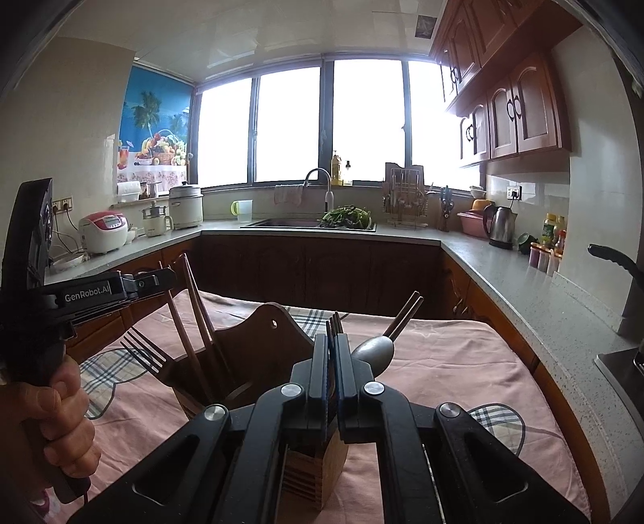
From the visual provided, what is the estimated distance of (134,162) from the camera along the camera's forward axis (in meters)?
1.350

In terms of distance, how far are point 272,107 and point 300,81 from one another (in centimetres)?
35.4

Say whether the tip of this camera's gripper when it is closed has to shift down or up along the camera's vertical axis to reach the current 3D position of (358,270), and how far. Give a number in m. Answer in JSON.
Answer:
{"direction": "up", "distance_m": 0.068}

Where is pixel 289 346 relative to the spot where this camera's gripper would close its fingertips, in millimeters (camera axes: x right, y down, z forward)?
(-29, 16, 51)

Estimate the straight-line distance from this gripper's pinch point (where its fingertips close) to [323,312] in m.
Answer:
0.421

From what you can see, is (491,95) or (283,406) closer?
(283,406)

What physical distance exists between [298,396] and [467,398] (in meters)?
0.333

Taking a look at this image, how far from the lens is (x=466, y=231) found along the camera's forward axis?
1469mm

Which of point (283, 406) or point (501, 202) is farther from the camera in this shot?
point (501, 202)

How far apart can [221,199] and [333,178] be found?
101.4 centimetres

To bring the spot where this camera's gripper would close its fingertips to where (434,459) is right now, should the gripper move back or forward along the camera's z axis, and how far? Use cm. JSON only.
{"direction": "back", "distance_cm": 7.3}

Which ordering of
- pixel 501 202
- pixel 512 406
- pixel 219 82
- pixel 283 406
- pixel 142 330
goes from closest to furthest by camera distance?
pixel 283 406
pixel 512 406
pixel 142 330
pixel 501 202
pixel 219 82

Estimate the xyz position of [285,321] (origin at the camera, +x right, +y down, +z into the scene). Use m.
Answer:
(-0.031, 0.033, 0.180)

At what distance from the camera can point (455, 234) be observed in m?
1.396

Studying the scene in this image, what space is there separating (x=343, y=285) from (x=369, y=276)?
15.2 centimetres

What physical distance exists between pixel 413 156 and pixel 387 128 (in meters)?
0.308

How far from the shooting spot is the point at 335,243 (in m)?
1.291

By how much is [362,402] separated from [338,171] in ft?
5.999

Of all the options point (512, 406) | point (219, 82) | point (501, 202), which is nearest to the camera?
point (512, 406)

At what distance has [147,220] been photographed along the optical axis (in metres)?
1.244

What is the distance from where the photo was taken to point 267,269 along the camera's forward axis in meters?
1.421

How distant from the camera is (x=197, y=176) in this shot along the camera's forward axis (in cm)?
212.2

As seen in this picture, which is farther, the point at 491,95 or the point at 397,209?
the point at 397,209

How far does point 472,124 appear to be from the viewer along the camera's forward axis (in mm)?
1140

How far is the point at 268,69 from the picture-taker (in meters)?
1.633

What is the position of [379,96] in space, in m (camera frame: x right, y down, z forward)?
(0.430, -1.484, 1.621)

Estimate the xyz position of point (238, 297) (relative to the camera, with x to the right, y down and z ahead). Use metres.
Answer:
(-0.571, 0.135, 1.518)
